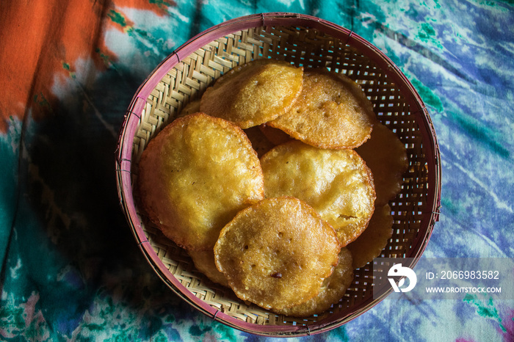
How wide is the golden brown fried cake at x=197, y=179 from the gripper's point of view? Best guess: 10.2 centimetres.
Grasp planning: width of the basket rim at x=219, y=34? 26.2 centimetres or so.
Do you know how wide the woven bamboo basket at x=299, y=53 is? Probably around 26.9 centimetres.
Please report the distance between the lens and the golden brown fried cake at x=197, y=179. Around 45.4 centimetres.
